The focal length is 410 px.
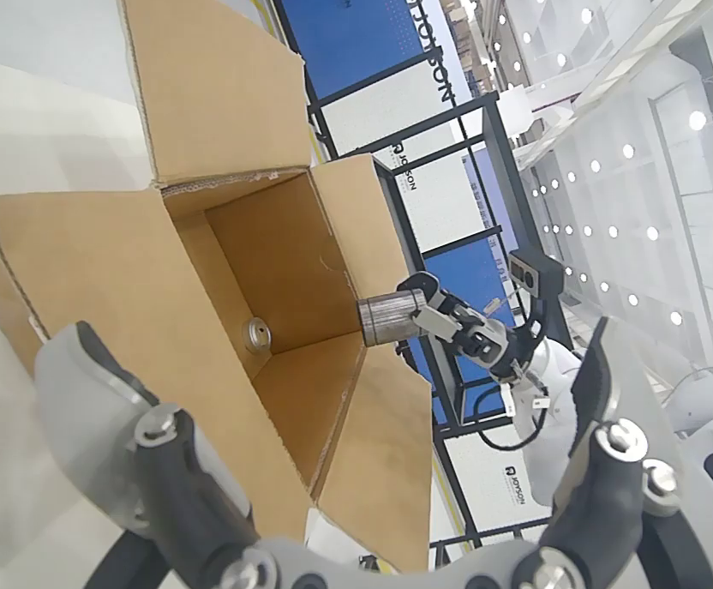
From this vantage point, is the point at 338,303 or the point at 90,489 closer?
the point at 90,489

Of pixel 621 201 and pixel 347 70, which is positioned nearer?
pixel 347 70

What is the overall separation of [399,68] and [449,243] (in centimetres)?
131.9

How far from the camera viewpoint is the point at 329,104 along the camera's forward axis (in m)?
3.109

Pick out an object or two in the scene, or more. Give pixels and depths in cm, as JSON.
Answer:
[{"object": "tape roll", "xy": [256, 336], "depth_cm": 56.6}, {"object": "cylinder", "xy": [381, 316], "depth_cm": 41.4}, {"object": "box", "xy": [220, 276], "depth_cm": 54.8}]

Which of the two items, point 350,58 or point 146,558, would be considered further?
point 350,58

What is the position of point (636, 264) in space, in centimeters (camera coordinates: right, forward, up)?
(381.4, 519.2, 41.9)

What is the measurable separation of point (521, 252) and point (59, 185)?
17.47 inches

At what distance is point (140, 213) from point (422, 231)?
312.1 centimetres

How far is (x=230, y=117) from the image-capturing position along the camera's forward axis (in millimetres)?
308

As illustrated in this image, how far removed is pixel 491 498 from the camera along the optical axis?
3321 mm

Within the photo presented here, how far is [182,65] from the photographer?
0.828 ft

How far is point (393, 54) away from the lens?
2.926 meters

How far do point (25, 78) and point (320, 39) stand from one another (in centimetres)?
310.9

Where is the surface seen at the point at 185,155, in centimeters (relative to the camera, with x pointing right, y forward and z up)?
(-10.3, 25.8, 8.4)

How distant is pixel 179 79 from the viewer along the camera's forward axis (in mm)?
251

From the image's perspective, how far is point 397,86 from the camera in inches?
116.81

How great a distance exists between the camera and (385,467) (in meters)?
0.382
